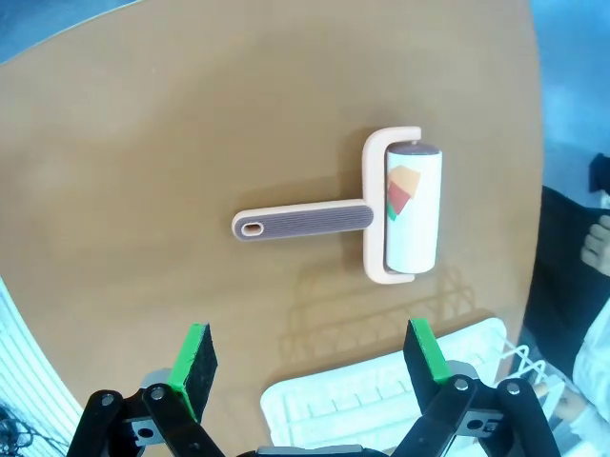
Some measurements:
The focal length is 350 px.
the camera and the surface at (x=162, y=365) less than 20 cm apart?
no
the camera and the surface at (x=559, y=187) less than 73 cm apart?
no
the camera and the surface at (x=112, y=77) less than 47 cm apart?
yes
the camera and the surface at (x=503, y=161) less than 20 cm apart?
no
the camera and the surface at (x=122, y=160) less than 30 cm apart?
yes
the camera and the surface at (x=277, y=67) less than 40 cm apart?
yes
